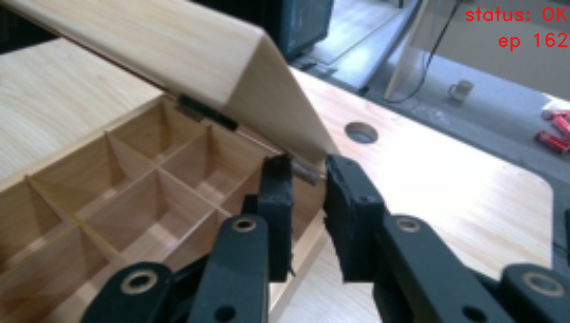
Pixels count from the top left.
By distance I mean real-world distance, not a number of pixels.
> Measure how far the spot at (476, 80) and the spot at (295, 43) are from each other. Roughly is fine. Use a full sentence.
The distance separating the spot at (476, 80) and the spot at (295, 43) is roughly 1288mm.
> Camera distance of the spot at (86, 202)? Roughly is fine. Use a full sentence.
The spot at (86, 202) appears at a camera distance of 291mm.
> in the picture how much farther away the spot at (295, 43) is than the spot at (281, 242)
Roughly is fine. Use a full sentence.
The spot at (295, 43) is farther from the camera than the spot at (281, 242) by 1744mm.
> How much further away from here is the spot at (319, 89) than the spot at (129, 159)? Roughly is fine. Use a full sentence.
The distance from the camera to the spot at (319, 89) exceeds that to the spot at (129, 159) by 225mm.
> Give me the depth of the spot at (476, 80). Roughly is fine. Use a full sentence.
In camera coordinates, the spot at (476, 80) has a depth of 2007mm.
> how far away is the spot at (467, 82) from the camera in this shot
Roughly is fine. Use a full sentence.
The range from the camera to the spot at (467, 82) is 1763mm.
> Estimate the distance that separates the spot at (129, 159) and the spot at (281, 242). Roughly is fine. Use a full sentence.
The distance of the spot at (129, 159) from the spot at (281, 242) is about 250mm.
